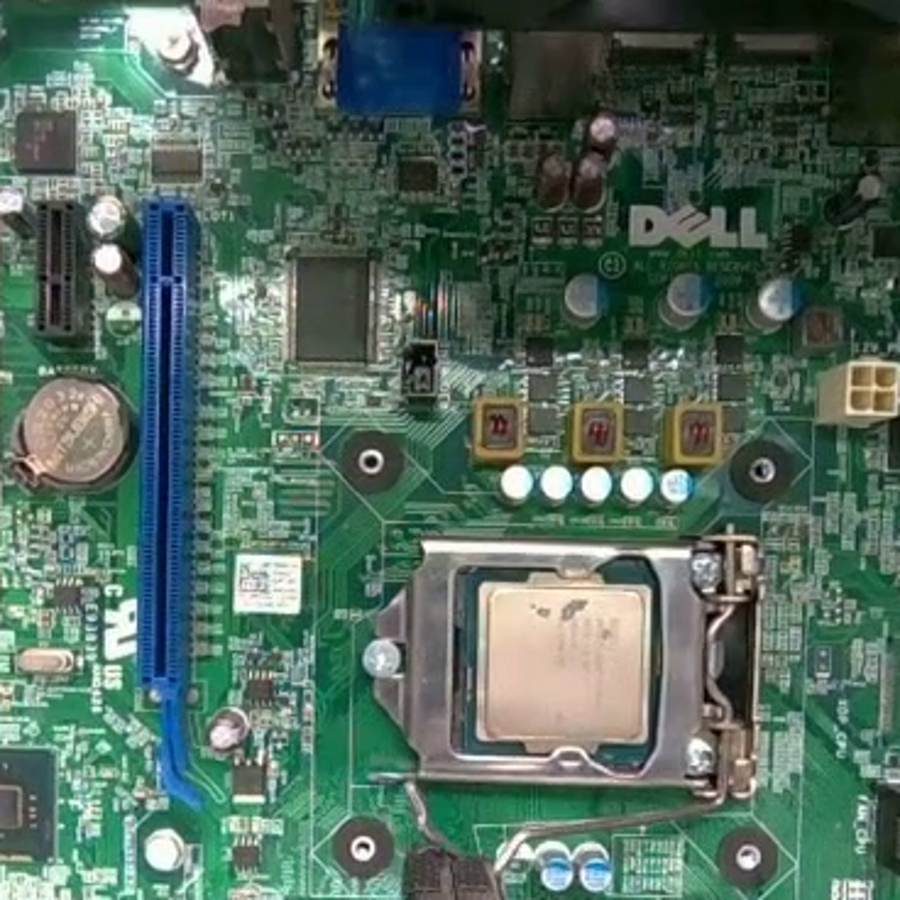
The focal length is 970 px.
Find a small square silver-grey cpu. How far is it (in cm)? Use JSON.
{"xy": [566, 663], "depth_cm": 18.1}
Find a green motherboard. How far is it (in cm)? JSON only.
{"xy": [260, 470], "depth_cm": 18.7}
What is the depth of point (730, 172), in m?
0.18
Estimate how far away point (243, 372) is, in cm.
18.7
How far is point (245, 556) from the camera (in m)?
0.19
